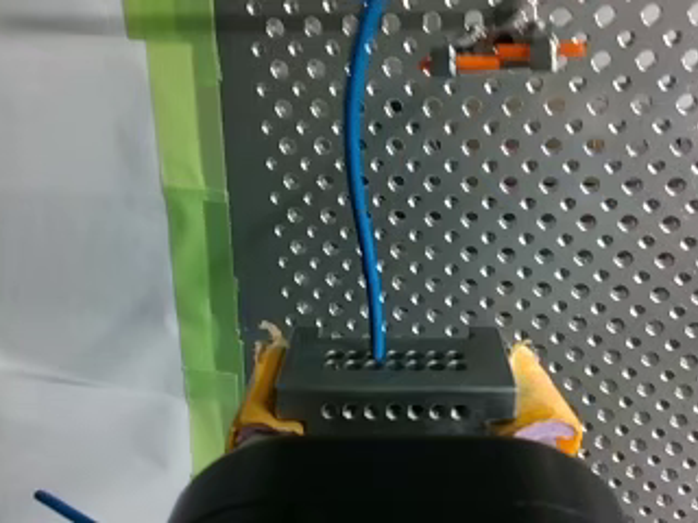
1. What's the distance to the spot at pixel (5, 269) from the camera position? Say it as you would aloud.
Forty-six centimetres.
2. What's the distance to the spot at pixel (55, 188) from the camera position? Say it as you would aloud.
Forty-two centimetres.
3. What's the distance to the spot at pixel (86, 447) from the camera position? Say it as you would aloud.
Fifty-one centimetres.
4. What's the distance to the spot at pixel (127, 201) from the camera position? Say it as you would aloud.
Forty-one centimetres.
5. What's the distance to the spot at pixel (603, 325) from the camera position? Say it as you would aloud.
Thirty-six centimetres.
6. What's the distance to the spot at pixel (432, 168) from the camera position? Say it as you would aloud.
Thirty-five centimetres.
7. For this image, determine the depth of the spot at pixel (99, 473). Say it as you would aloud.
Fifty-one centimetres.
